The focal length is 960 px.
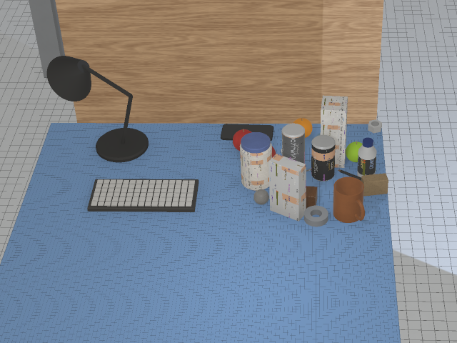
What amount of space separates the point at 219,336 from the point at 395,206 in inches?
60.28

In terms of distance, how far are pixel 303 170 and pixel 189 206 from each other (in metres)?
0.347

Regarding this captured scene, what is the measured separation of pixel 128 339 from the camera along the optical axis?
232.7 centimetres

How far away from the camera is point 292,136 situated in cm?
272.6

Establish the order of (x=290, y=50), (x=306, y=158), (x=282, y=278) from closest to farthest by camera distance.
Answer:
(x=282, y=278) < (x=306, y=158) < (x=290, y=50)

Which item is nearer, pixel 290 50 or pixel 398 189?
pixel 290 50

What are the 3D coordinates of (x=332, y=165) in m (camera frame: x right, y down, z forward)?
(0.293, -0.017, 2.725)

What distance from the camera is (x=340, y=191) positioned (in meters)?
2.636

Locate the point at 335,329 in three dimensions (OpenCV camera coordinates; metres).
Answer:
(0.257, 0.379, 2.320)

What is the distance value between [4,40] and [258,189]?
2.476m

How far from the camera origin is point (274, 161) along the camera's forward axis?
2.557m

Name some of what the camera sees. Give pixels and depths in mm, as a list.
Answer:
- can [293,142]: 2737 mm
- box [288,186]: 2571 mm

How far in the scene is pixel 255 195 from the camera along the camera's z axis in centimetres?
266.6

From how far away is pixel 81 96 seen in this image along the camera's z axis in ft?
9.391

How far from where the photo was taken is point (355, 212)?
2.593 metres

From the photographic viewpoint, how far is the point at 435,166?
3853 millimetres

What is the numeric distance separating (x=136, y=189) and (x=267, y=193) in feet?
1.234

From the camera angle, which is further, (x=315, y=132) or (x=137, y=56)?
(x=137, y=56)
